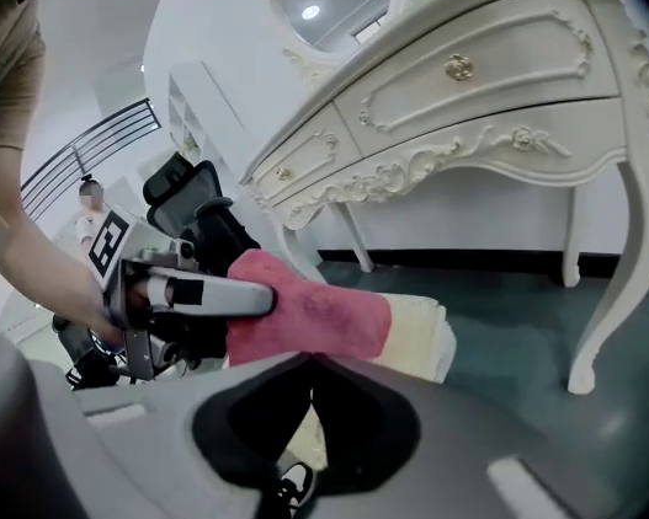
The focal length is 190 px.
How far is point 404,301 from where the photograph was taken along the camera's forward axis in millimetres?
253

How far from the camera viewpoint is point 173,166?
788 millimetres

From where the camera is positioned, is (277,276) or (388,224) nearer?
(277,276)

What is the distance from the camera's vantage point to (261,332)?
0.14 m

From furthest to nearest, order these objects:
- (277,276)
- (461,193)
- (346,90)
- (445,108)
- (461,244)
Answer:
(461,244)
(461,193)
(346,90)
(445,108)
(277,276)

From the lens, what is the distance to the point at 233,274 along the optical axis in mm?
158

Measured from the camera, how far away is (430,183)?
0.65 meters

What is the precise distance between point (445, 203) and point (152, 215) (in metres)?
1.51

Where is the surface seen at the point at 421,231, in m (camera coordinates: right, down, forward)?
(0.451, -0.128, 0.808)

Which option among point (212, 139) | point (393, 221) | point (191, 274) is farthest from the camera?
point (212, 139)

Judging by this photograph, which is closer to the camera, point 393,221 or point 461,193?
point 461,193

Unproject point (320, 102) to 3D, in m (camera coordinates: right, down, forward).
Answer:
(-0.003, -0.284, 0.278)

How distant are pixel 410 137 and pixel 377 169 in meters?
0.08

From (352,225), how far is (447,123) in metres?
0.77

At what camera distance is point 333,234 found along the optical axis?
4.147ft

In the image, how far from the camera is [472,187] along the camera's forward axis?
55.0 centimetres

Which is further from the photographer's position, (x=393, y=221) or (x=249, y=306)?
(x=393, y=221)

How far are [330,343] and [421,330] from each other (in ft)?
0.49

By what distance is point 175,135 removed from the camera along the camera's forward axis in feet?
4.39

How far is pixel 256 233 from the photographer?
124.4cm

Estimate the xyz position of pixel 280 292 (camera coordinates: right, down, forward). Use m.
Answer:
(-0.036, 0.027, 0.149)

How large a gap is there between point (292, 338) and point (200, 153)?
6.004 ft

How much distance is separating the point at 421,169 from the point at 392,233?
0.69 m
